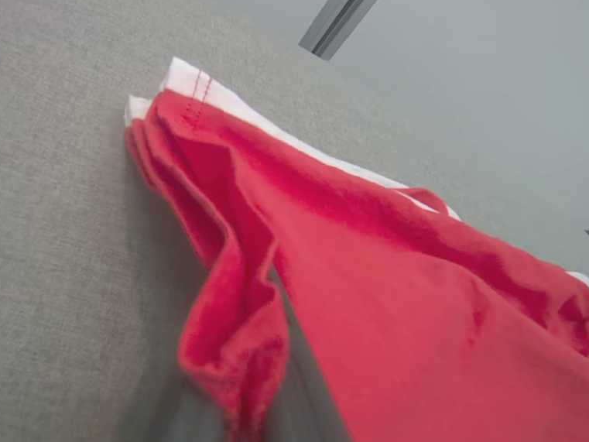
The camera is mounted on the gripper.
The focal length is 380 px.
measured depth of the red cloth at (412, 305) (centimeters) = 16.5
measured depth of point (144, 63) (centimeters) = 19.8
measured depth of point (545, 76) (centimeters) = 75.5
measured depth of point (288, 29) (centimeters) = 65.0
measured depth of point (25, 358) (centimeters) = 10.1
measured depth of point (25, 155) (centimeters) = 13.1
